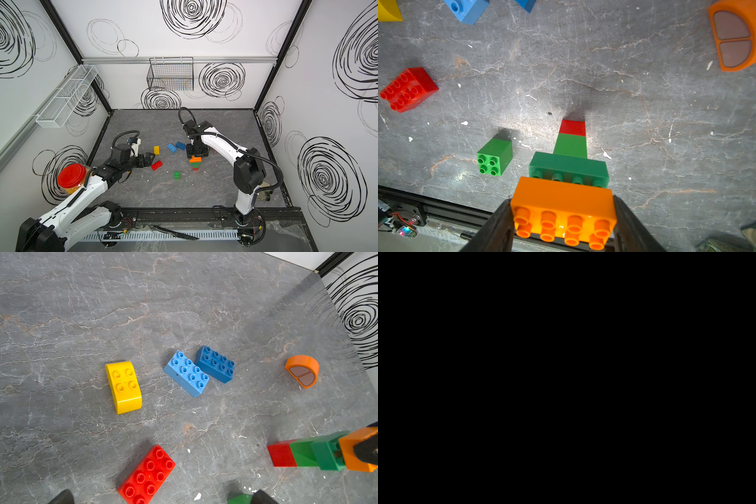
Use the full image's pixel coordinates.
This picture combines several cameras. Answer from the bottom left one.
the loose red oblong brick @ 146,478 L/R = left
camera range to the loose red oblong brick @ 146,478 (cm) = 20
